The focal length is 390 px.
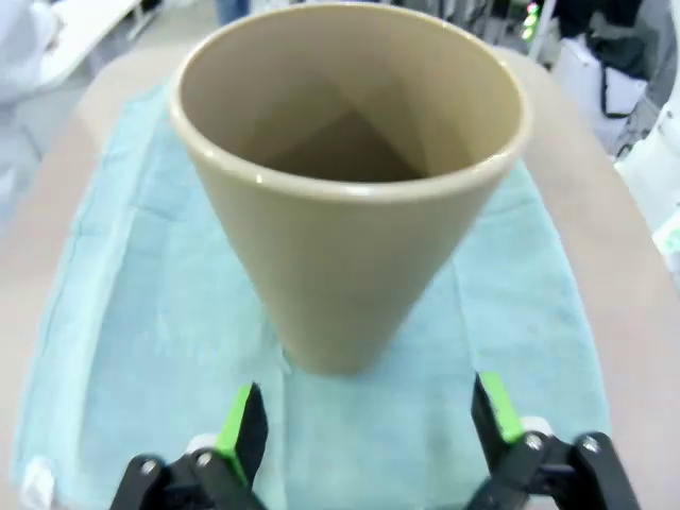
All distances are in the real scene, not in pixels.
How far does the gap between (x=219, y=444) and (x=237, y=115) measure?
0.299 ft

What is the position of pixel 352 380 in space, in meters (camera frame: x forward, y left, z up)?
(0.202, -0.007, -0.065)

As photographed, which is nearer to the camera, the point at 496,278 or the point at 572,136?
the point at 496,278

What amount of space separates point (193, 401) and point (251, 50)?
0.17 metres

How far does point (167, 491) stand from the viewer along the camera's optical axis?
0.08 m

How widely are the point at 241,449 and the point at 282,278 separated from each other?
0.05 metres

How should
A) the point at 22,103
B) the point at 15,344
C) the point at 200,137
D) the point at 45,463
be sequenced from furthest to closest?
the point at 22,103 > the point at 15,344 > the point at 45,463 > the point at 200,137

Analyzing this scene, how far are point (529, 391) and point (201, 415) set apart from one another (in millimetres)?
179

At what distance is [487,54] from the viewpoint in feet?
0.29

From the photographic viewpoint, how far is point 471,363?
0.21m

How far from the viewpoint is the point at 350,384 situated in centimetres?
20.2

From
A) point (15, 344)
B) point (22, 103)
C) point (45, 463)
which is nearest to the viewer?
point (45, 463)

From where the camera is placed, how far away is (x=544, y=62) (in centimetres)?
201.2

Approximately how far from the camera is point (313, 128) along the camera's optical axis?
119 millimetres

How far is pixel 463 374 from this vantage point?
0.20 metres

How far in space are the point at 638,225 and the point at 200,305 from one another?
0.37 meters

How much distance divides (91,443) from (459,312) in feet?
0.73

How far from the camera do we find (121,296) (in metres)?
0.21

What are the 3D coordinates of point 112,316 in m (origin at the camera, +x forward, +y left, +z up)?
(0.198, 0.133, -0.032)

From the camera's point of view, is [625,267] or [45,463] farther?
[625,267]

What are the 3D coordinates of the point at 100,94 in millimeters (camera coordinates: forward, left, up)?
(358, 276, 193)

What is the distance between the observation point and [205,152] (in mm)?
63

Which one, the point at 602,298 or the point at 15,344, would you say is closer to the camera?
the point at 15,344
